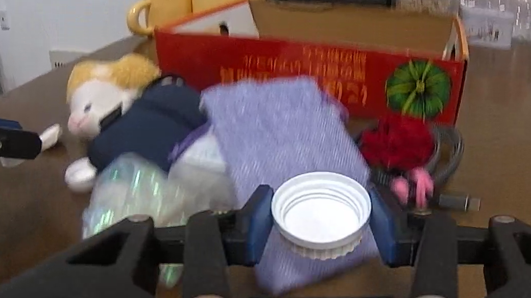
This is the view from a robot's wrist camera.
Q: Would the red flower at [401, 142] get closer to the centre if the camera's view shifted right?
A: yes
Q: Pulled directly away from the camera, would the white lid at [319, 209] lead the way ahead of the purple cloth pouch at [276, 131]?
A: no
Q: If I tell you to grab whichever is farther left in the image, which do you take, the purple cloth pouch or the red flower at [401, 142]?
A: the purple cloth pouch
